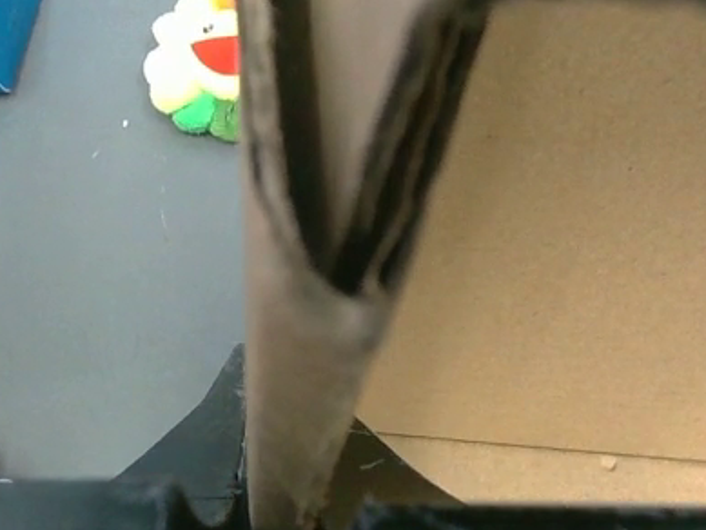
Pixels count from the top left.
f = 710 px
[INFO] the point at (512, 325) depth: 15.7 cm
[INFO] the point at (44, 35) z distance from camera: 29.5 cm
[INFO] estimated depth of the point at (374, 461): 8.6 cm
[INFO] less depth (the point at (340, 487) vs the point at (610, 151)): The point at (340, 487)
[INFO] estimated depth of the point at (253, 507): 7.2 cm
